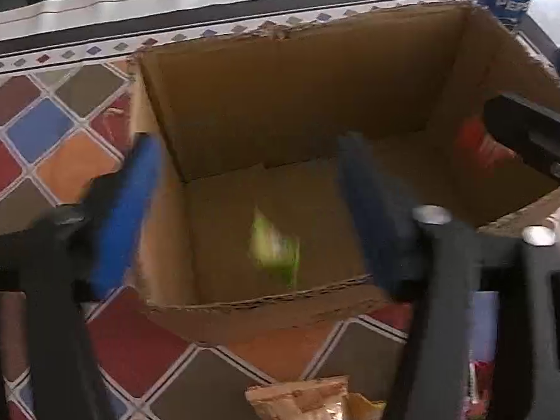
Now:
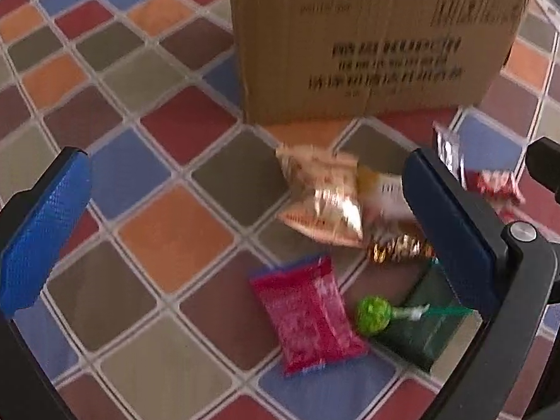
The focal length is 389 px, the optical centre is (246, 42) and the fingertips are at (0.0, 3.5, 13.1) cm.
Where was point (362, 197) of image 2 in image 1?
out of view
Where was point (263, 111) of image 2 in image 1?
[218, 337]
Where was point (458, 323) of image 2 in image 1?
out of view
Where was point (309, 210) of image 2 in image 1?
out of view
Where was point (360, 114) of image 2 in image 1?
[345, 316]
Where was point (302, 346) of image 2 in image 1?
out of view
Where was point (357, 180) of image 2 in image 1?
[348, 404]
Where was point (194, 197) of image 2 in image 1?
out of view
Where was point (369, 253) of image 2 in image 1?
out of view
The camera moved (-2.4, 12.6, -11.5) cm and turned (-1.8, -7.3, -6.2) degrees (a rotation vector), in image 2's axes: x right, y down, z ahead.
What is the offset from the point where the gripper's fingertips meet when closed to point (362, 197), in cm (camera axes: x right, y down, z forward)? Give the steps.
Match in image 1: out of view, so can't triangulate
Estimated depth ≈ 25.4 cm
Right of the camera ≈ 8.3 cm
Down from the camera ≈ 11.1 cm
From the fingertips = (right, down, depth) − fingertips = (8.3, 11.1, 25.4) − (0.0, 3.5, 13.1) = (8.3, 7.6, 12.3) cm
Between the fingers? no
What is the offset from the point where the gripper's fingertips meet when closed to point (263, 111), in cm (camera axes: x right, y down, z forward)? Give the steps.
Match in image 1: (218, 337)
Lens distortion: too large to triangulate
Estimated depth ≈ 31.4 cm
Right of the camera = (x − centre x) × depth / focal length = (263 − 246) × 31.4 / 389 = 1.4 cm
Down from the camera = (y − centre y) × depth / focal length = (111 − 42) × 31.4 / 389 = 5.6 cm
From the fingertips = (right, down, depth) − fingertips = (1.4, 5.6, 31.4) − (0.0, 3.5, 13.1) = (1.4, 2.1, 18.3) cm
Between the fingers? no
